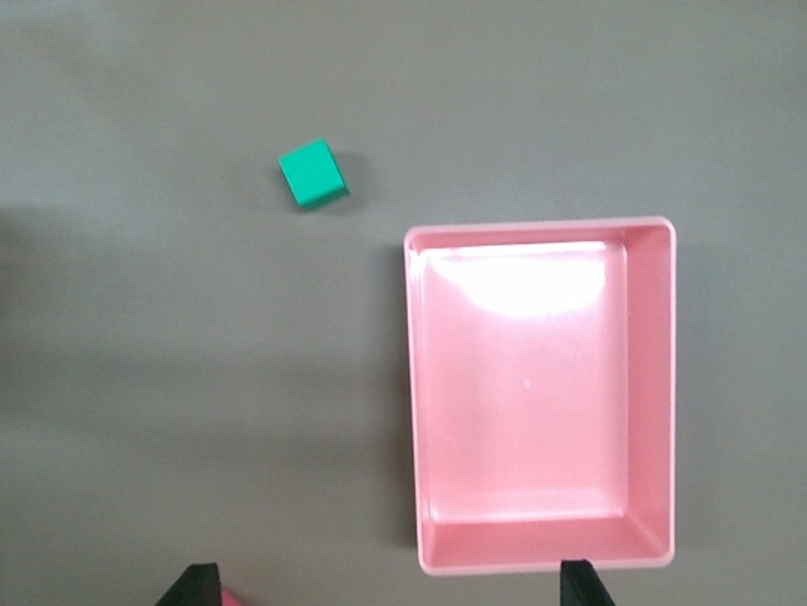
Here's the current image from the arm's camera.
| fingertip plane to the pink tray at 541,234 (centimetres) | 40 |
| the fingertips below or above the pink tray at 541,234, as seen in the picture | below |
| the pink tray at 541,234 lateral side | right |
